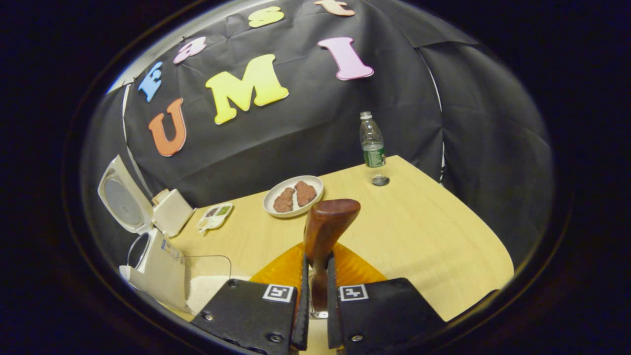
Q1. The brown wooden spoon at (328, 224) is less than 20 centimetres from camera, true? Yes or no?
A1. yes

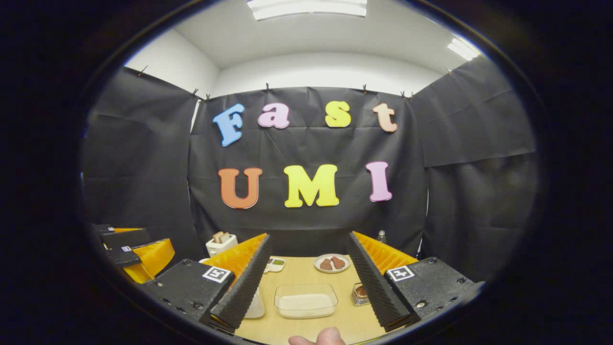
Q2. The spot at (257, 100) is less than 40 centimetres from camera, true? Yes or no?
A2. no

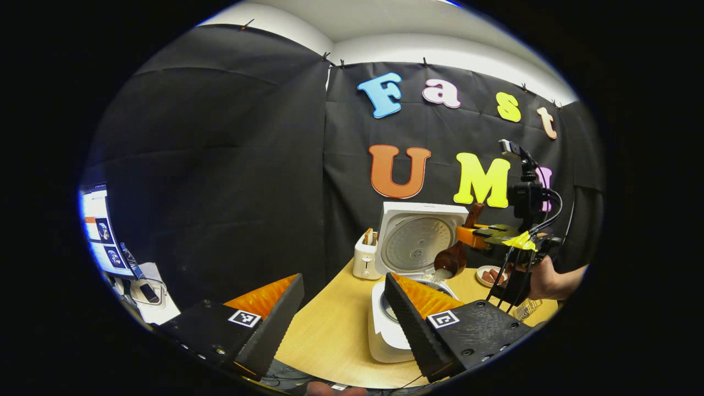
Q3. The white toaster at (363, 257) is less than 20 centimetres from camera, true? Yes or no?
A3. no

